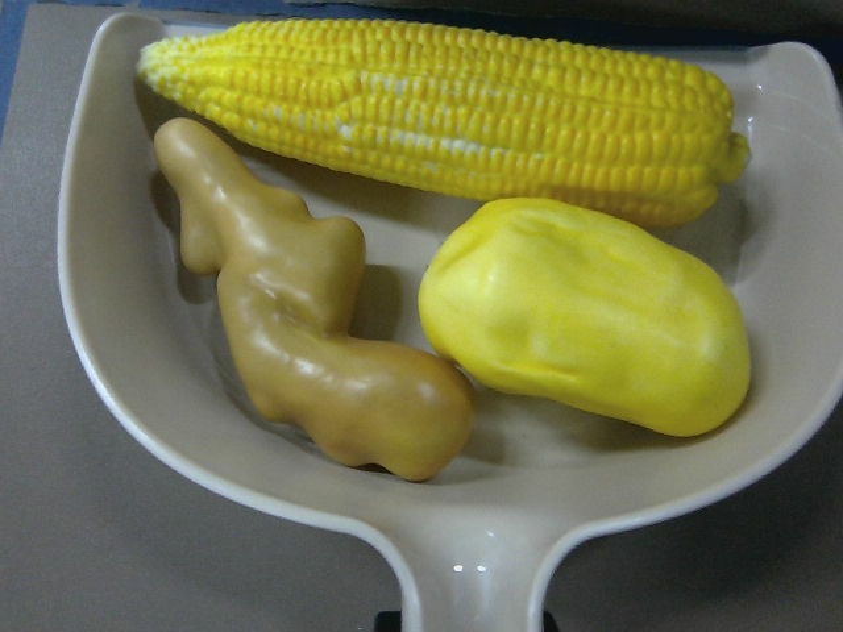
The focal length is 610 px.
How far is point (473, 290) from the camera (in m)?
0.158
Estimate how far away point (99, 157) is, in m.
0.186
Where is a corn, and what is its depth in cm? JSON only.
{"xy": [466, 112], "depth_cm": 17.1}
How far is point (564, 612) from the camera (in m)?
0.196
